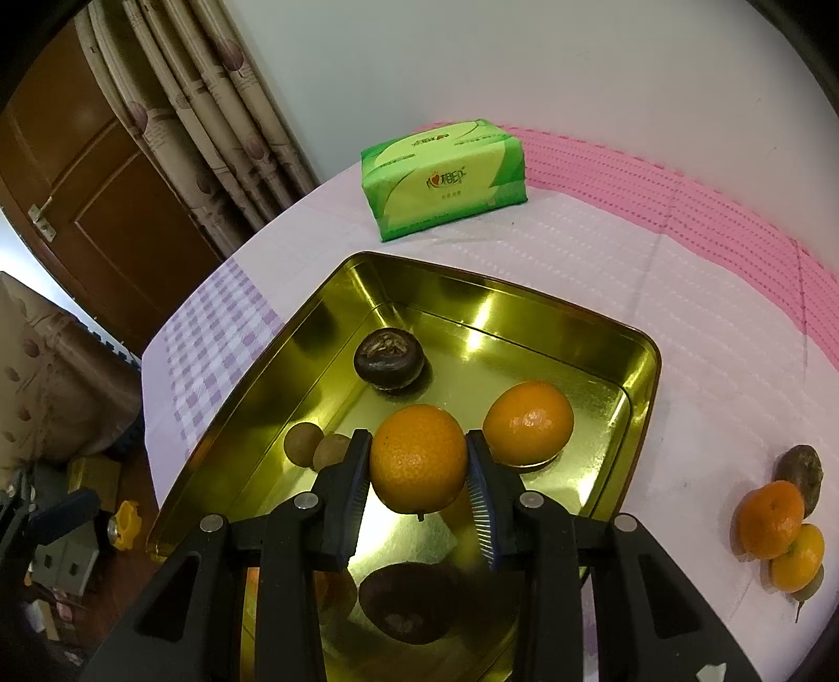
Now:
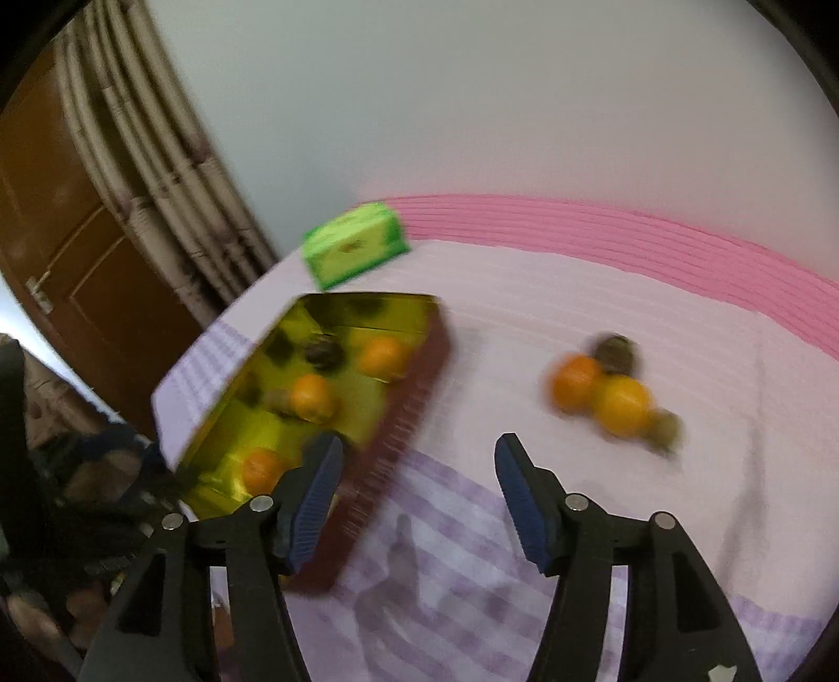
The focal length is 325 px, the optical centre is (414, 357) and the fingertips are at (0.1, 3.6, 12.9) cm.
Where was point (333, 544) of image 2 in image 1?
out of view
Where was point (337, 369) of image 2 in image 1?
[413, 390]
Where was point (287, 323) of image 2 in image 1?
[332, 295]
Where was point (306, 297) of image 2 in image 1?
[368, 257]
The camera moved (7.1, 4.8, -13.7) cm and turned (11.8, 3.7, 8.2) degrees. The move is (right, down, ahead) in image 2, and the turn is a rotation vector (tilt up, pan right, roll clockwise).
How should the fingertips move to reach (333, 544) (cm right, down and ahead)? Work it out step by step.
In image 1: out of view, so can't triangulate
Depth by eye: about 16.2 cm
Right of the camera: about -4.7 cm
Down from the camera: about 10.9 cm
Offset = (right, down, depth) - fingertips = (-4.7, 10.9, 16.2) - (0.1, 3.6, 12.9) = (-4.8, 7.3, 3.3) cm
Is that point where the fingertips would close? no
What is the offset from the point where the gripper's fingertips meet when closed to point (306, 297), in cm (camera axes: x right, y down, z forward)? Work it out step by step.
In image 1: (368, 257)
Lens distortion: too large to triangulate
Depth by eye: about 32.7 cm
Right of the camera: about -11.5 cm
Down from the camera: about -6.4 cm
Offset = (right, down, depth) - fingertips = (-11.5, -6.4, 32.7) - (0.1, 3.6, 12.9) = (-11.6, -10.0, 19.8) cm
Is that point where the fingertips would close? no
